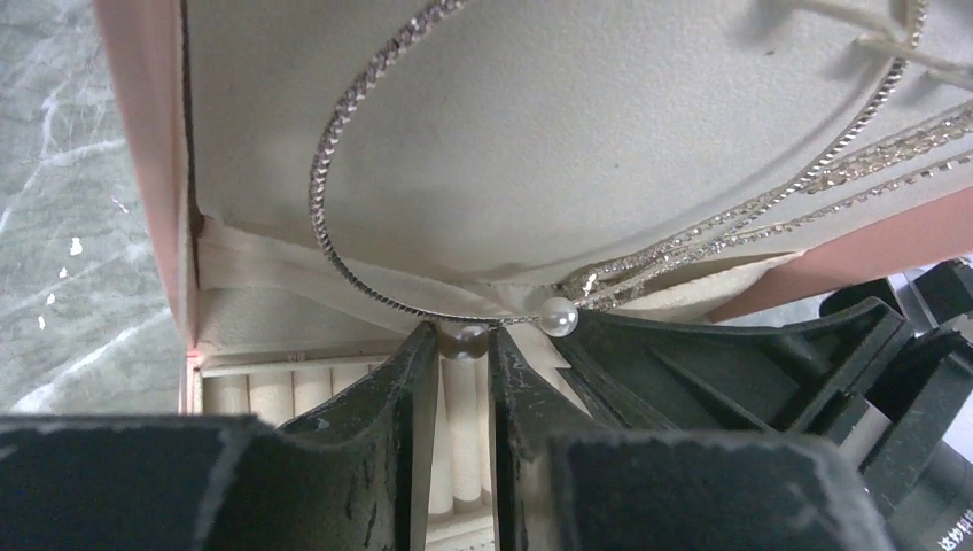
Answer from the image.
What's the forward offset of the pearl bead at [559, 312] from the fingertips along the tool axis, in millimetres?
18 millimetres or so.
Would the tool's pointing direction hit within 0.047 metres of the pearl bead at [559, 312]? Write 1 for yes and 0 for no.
1
